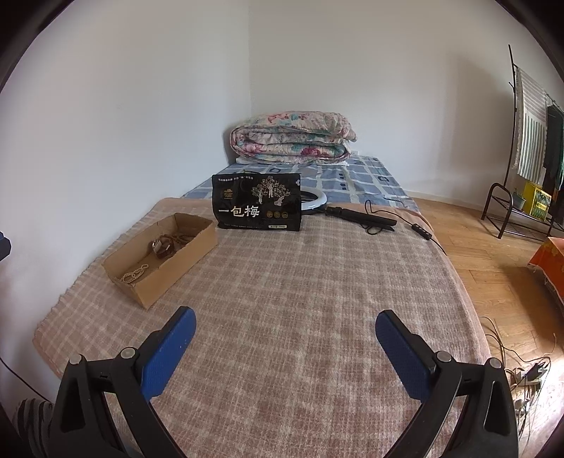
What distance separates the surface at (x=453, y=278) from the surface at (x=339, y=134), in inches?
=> I'd say 38.1 inches.
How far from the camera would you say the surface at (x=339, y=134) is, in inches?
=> Maybe 41.7 inches.
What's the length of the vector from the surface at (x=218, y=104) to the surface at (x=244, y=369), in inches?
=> It comes to 51.3 inches.
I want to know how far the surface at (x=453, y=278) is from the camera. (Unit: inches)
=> That's 14.8 inches.
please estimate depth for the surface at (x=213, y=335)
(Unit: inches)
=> 12.2 inches from the camera.
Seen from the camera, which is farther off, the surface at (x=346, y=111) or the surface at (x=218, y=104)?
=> The surface at (x=346, y=111) is further.
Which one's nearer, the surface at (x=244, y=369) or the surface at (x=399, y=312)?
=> Going with the surface at (x=244, y=369).
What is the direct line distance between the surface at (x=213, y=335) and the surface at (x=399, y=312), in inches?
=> Around 12.3 inches.
